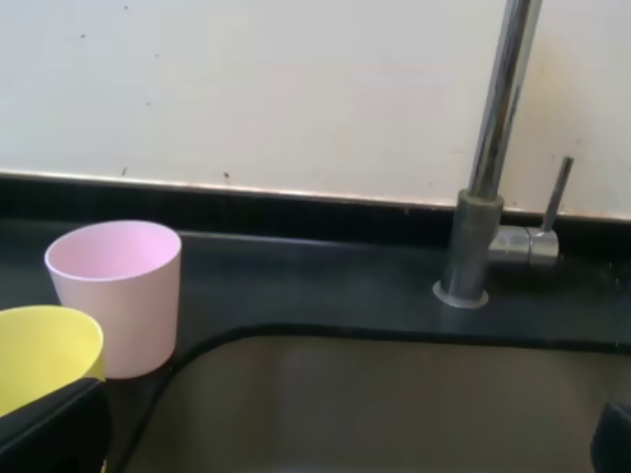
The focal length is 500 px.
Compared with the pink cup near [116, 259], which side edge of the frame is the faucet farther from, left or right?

left

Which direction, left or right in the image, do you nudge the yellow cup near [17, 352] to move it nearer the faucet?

right

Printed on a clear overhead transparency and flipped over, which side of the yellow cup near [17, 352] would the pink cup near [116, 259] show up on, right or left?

left

